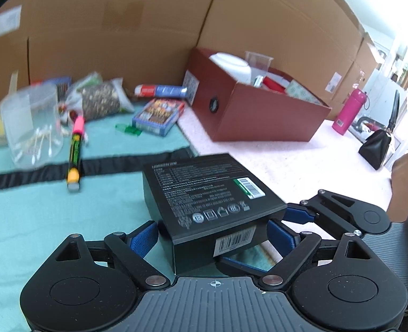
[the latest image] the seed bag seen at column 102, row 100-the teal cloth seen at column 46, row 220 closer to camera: The teal cloth
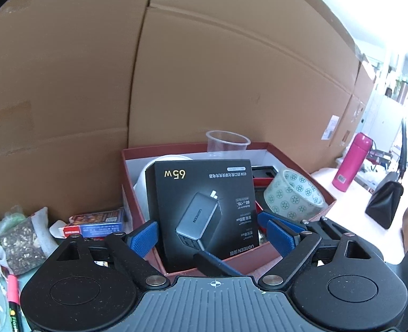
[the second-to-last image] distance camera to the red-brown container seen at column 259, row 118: 31.7cm
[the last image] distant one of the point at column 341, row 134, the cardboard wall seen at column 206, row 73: The point at column 341, row 134
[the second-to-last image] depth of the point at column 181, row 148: 28.8cm
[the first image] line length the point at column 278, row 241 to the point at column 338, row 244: 4.7cm
